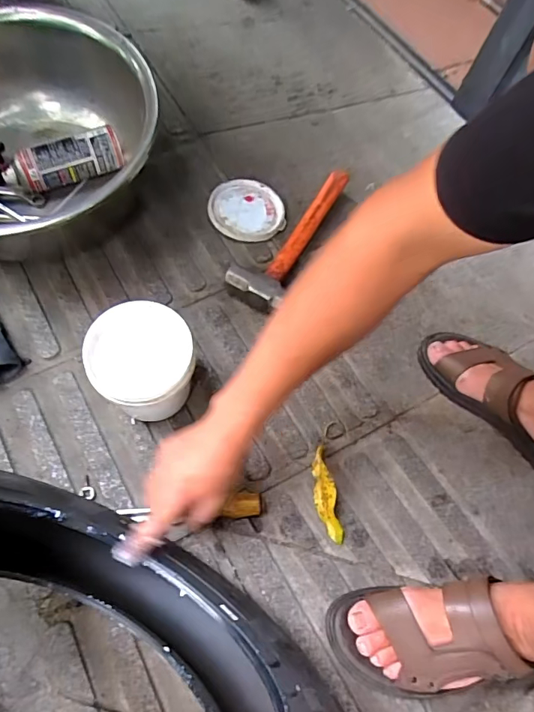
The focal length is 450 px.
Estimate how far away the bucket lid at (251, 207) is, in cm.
74.4
